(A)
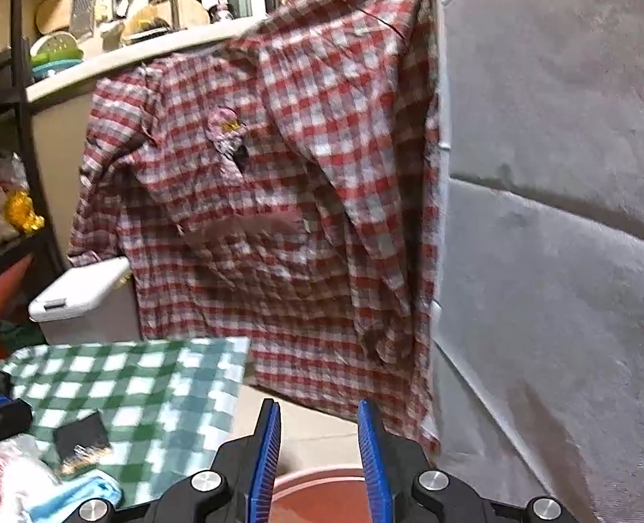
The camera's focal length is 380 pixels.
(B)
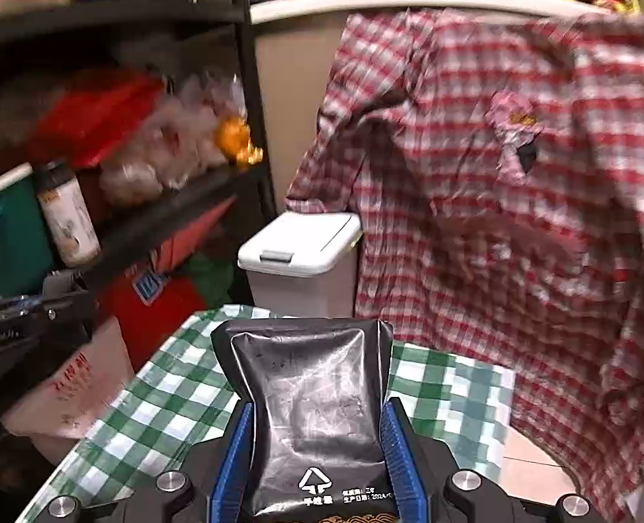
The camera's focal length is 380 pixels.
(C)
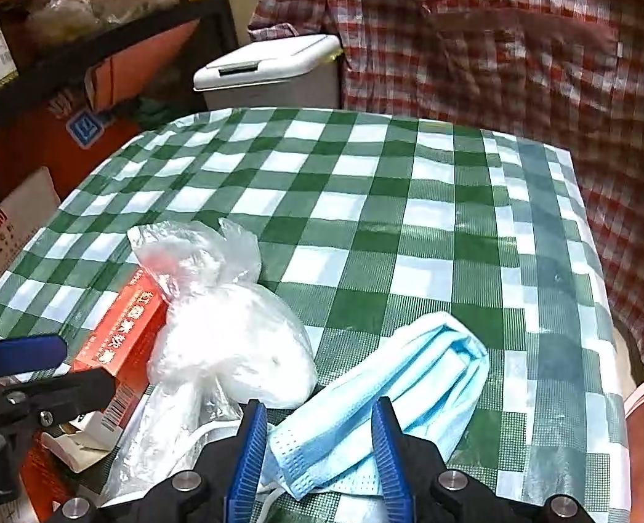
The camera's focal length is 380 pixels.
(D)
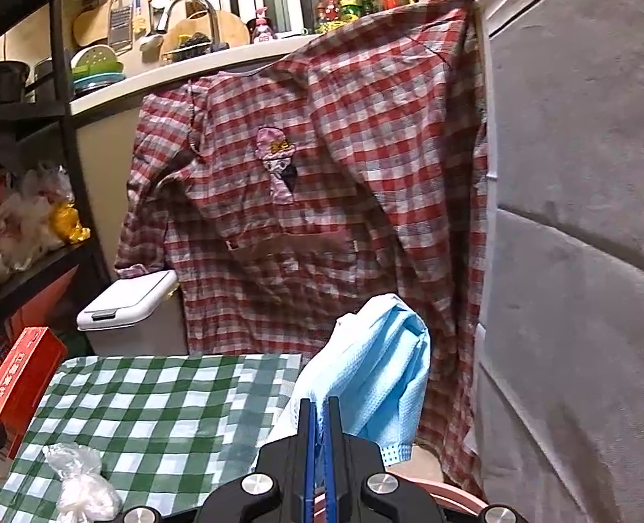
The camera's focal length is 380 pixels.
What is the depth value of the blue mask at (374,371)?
14.9 centimeters
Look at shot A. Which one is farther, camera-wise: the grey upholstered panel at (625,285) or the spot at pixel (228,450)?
The grey upholstered panel at (625,285)
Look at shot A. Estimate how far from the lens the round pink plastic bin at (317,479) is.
32.7 centimeters
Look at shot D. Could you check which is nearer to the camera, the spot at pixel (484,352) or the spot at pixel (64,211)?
The spot at pixel (484,352)
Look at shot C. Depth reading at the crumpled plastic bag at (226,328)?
14.2 centimeters
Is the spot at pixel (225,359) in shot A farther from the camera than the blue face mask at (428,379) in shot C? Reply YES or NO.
YES
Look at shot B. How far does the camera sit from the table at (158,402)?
42.8 centimeters
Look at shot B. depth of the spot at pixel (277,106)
79.0 centimeters
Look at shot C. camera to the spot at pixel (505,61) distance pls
46.8 centimeters
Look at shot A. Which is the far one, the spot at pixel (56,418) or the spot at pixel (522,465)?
The spot at pixel (56,418)
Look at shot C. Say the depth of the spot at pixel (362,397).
12.5 centimeters
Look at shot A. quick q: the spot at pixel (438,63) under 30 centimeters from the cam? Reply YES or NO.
NO
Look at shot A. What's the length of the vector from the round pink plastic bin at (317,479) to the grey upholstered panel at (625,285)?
31.7 centimeters
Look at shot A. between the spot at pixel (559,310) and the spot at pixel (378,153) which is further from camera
The spot at pixel (378,153)
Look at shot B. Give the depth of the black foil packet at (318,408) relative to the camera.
11.4 centimeters
